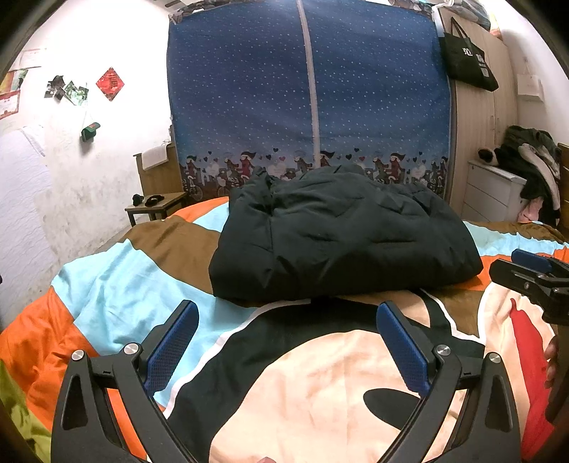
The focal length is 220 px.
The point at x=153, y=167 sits 124.4 cm from the camera.
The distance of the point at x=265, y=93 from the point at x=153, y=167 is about 91.5 cm.
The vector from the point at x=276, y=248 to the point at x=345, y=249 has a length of 9.7 cm.
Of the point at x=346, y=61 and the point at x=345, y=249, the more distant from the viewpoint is the point at x=346, y=61.
